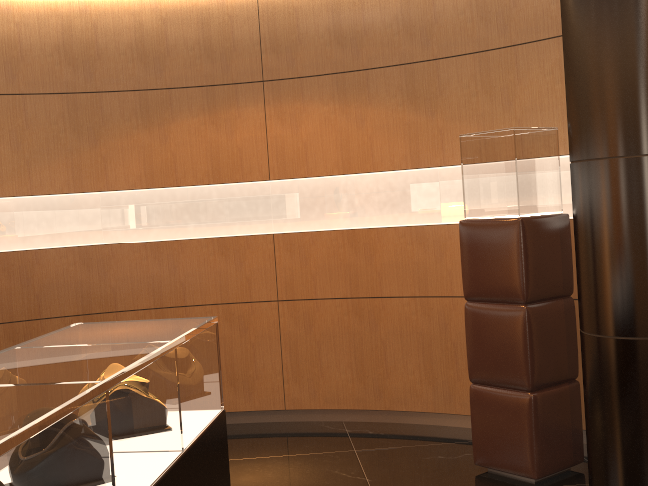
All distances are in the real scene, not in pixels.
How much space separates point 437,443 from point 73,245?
2991 mm

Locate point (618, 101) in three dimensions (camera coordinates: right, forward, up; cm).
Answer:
(134, 410, 65)

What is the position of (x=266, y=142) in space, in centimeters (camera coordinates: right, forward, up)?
(-44, 665, 76)

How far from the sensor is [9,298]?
6.36 meters

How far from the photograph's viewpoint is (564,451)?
5.13 meters

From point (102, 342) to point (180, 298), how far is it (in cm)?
373

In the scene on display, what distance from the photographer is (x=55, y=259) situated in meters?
6.49

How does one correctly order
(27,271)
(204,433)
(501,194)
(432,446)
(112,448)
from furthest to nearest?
(27,271), (432,446), (501,194), (204,433), (112,448)

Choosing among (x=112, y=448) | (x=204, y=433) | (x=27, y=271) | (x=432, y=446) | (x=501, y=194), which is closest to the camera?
(x=112, y=448)

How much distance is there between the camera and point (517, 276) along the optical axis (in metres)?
4.97

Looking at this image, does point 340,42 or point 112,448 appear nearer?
point 112,448

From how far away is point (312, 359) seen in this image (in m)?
6.68

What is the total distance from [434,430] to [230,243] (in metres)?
2.03

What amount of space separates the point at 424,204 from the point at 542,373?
171cm

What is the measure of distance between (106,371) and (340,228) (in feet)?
13.9

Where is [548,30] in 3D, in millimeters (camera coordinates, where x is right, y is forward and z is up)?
(1423, 5670, 1350)

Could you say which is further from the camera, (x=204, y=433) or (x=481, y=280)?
(x=481, y=280)

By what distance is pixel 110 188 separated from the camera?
659cm

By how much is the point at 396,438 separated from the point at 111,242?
2.54 m

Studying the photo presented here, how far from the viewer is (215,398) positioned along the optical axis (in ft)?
11.3

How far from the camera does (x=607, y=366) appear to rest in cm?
425

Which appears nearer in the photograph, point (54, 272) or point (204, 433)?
point (204, 433)

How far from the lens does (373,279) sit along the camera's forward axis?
651cm
